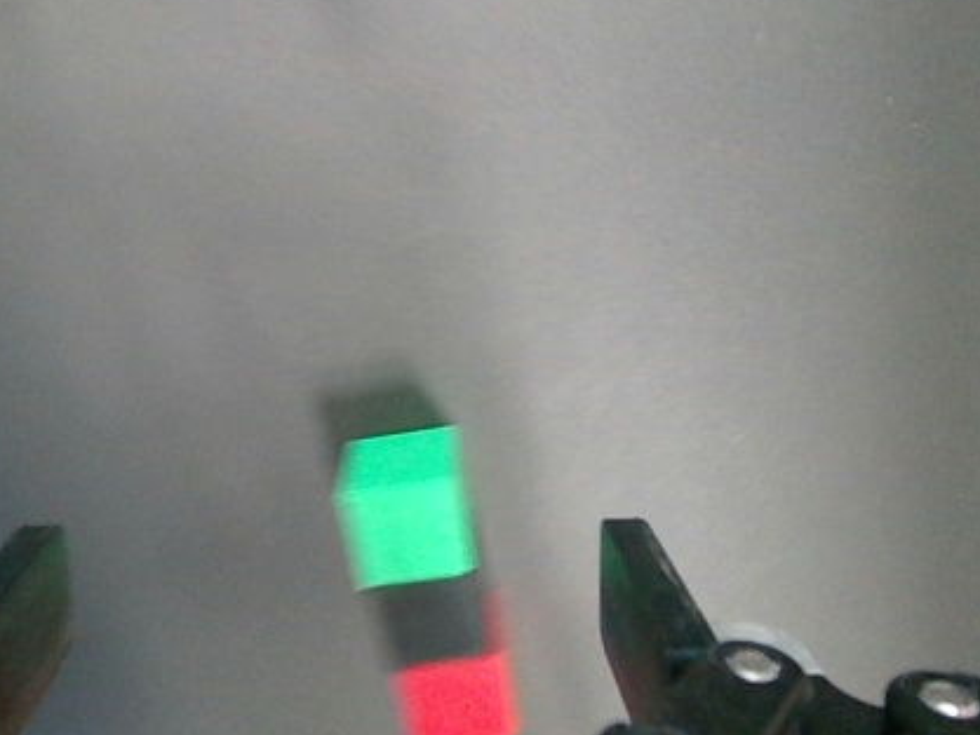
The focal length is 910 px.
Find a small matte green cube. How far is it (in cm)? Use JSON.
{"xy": [400, 491], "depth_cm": 28.0}
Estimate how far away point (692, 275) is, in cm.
29.6
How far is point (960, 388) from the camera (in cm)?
30.4
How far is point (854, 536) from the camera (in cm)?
32.3
